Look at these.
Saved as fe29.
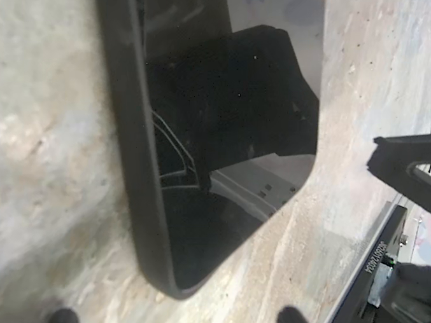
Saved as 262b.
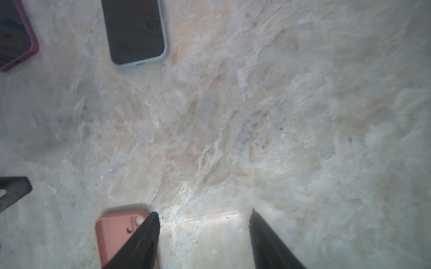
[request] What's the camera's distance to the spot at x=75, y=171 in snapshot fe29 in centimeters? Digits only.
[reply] 8.8
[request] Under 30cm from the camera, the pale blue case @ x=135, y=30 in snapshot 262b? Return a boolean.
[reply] true
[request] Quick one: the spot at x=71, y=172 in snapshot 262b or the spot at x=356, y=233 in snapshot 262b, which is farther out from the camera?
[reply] spot at x=71, y=172 in snapshot 262b
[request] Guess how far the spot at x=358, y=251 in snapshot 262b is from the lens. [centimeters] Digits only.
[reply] 17.8
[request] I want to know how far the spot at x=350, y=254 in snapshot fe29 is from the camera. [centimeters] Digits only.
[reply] 35.4
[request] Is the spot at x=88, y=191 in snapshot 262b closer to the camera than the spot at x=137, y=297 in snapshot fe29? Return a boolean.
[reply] false
